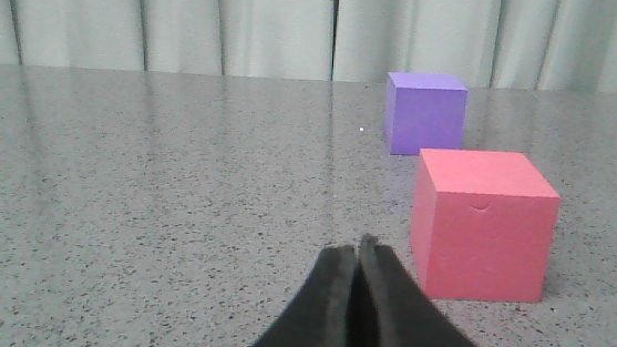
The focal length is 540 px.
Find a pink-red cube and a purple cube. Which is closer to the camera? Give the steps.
Pink-red cube: pixel (485, 207), depth ≈ 25.8 cm
Purple cube: pixel (424, 102), depth ≈ 45.4 cm
Depths: 25.8 < 45.4
Answer: pink-red cube
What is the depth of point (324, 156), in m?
0.457
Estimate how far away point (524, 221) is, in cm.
26.0
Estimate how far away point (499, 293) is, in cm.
27.4
